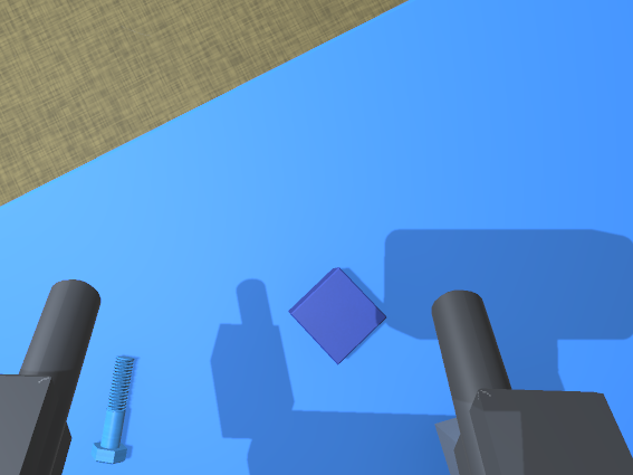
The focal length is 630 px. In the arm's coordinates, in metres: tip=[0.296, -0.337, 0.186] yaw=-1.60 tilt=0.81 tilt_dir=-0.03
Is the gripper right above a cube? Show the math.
Cube: pixel (337, 314)
Where the gripper would land if lowered straight down: (266, 289)
Error right in the image ≈ 0.028 m
Error up in the image ≈ -0.008 m
Image right, in the arm's axes = (cos(yaw), sin(yaw)) = (cos(-1.60), sin(-1.60)) = (-0.029, -1.000)
Image up, in the arm's axes = (-sin(yaw), cos(yaw)) = (1.000, -0.029)
Move = error right × image right + error up × image up = 0.028 × (-0.029, -1.000) + (-0.008) × (1.000, -0.029) = (-0.009, -0.028) m
Target = tip + move = (0.296, -0.337) + (-0.009, -0.028) = (0.287, -0.365) m
Distance to move = √((-0.009)² + (-0.028)²) = 0.029 m
Lined up (within 0.02 m)? 0.029 ≥ 0.02, so no
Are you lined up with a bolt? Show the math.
Bolt: pixel (115, 415)
Where the gripper would land if lowered straight down: (266, 289)
Error right in the image ≈ -0.060 m
Error up in the image ≈ -0.052 m
Image right, in the arm's axes = (cos(yaw), sin(yaw)) = (cos(-1.60), sin(-1.60)) = (-0.029, -1.000)
Image up, in the arm's axes = (-sin(yaw), cos(yaw)) = (1.000, -0.029)
Move = error right × image right + error up × image up = -0.060 × (-0.029, -1.000) + (-0.052) × (1.000, -0.029) = (-0.050, 0.062) m
Target = tip + move = (0.296, -0.337) + (-0.050, 0.062) = (0.246, -0.275) m
Distance to move = √((-0.050)² + 0.062²) = 0.080 m
Lined up (within 0.02 m)? 0.080 ≥ 0.02, so no
